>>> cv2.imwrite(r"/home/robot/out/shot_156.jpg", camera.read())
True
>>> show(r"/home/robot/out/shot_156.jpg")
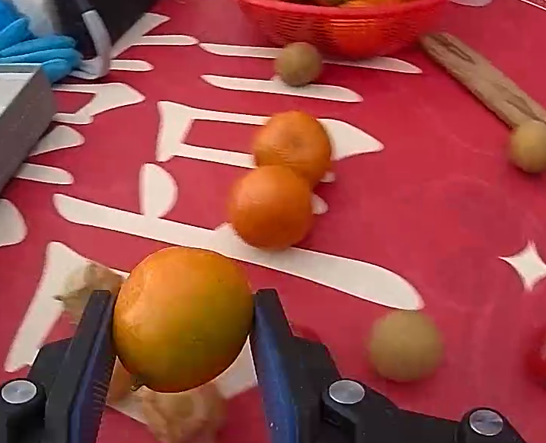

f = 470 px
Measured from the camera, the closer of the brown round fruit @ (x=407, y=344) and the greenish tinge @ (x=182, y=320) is the greenish tinge.
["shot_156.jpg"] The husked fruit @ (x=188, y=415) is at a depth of 14.1 cm.
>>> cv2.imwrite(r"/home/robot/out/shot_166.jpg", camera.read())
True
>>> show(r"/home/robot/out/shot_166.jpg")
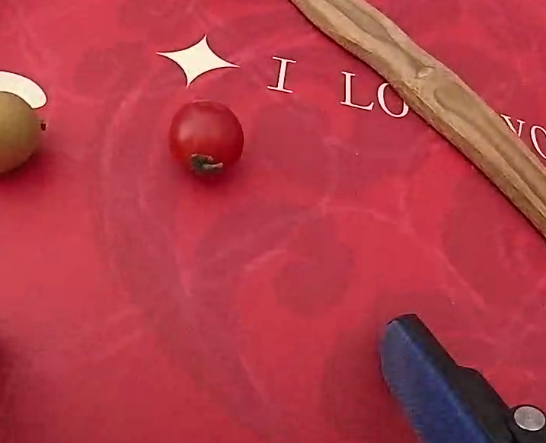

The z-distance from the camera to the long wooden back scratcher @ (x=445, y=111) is 16.2 cm.
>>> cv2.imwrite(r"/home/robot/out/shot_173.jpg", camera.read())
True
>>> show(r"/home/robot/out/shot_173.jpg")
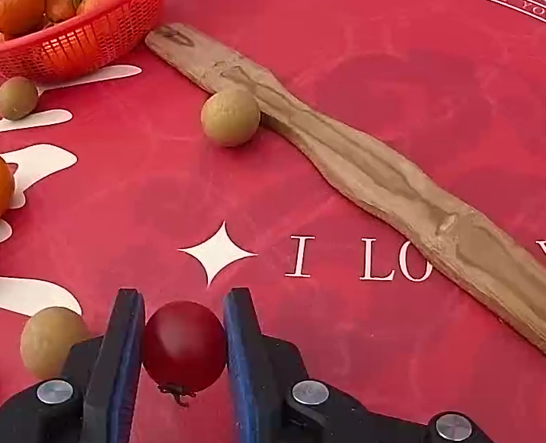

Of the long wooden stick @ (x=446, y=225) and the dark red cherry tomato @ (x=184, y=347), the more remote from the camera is the long wooden stick.
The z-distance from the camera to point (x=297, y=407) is 8.0 cm.
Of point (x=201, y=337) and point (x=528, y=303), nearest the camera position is point (x=201, y=337).
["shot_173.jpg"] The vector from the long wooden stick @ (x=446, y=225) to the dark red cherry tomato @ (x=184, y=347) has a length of 10.7 cm.
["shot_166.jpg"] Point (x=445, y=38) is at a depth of 20.1 cm.
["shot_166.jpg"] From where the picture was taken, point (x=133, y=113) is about 14.9 cm away.
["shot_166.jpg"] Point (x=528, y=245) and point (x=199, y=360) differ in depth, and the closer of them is point (x=199, y=360).
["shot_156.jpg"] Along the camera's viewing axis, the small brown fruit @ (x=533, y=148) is 21.0 cm out.
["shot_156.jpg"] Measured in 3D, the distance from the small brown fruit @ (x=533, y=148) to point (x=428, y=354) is 12.4 cm.
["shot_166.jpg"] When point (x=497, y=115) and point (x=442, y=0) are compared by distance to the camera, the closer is point (x=497, y=115).
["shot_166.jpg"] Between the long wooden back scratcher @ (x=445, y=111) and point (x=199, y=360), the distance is 12.1 cm.
